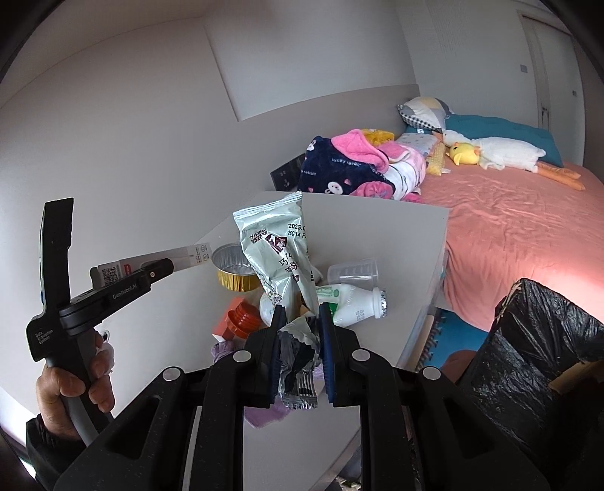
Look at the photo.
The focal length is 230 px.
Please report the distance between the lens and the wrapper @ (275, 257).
144 mm

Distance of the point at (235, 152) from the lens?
552 mm

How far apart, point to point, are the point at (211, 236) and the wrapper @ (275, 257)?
433 mm

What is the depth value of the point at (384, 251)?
329 mm

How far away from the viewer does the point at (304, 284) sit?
134 mm

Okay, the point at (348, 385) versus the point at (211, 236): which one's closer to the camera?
the point at (348, 385)

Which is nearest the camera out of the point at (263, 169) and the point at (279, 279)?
the point at (279, 279)

